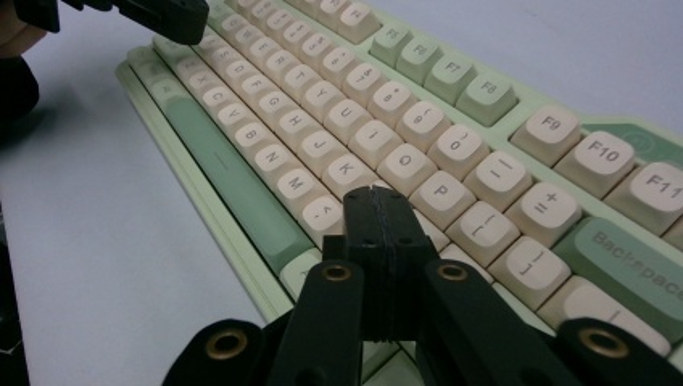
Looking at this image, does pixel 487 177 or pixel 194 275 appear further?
pixel 194 275

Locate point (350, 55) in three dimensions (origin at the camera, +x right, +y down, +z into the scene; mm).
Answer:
(5, -68, 172)

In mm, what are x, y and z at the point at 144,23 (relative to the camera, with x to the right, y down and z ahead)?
(-99, -86, 175)

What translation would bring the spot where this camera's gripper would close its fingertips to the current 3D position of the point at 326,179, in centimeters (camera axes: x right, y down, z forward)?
(-1.5, -1.2, 3.1)

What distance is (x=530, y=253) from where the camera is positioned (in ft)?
0.36

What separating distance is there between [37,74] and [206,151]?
23.2 cm

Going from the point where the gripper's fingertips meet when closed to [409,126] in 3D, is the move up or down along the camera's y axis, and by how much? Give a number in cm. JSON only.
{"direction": "up", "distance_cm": 3.4}

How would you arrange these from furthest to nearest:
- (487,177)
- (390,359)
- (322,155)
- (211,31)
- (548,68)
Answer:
(211,31)
(548,68)
(322,155)
(487,177)
(390,359)

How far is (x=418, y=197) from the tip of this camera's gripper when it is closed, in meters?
0.03

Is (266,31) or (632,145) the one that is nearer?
(632,145)

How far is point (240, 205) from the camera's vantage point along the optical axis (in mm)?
144

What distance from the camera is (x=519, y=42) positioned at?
208 millimetres

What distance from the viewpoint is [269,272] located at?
5.09 inches

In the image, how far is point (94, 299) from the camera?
162mm

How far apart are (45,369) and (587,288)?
0.682ft

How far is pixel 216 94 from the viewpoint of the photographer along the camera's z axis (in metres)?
0.18

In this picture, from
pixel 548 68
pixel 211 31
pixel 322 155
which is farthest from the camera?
pixel 211 31

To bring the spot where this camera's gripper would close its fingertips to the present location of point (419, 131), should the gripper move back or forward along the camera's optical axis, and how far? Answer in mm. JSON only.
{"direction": "forward", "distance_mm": 29}

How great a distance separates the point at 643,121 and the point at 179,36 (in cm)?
21.0

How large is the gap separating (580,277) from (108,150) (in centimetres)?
25.1

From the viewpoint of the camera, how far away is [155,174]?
7.85 inches

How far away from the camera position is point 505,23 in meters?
0.22

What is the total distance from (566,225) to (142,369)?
6.59 inches

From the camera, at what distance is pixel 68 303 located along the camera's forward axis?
0.16 meters

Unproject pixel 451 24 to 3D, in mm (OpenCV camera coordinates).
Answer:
(73, -110, 228)

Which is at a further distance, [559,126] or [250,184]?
[250,184]

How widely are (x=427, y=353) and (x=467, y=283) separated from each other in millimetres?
16
